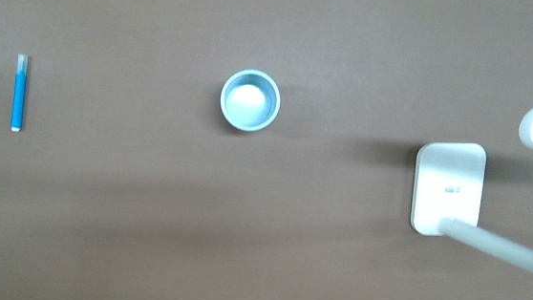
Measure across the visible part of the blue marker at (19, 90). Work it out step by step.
Actual size: about 13.2 cm
Opposite edges: (16, 131), (22, 55)
Apparent size = sqrt((22 - 16)^2 + (131 - 55)^2) = 76 px
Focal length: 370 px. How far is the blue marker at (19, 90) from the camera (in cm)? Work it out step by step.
Distance = focal length * actual size / apparent size = 370 * 13.2 / 76 = 64.3 cm
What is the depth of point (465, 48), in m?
0.630
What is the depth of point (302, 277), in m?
0.703
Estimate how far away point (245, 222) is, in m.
0.685
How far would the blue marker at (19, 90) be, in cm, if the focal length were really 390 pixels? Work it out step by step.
Distance = focal length * actual size / apparent size = 390 * 13.2 / 76 = 67.7 cm
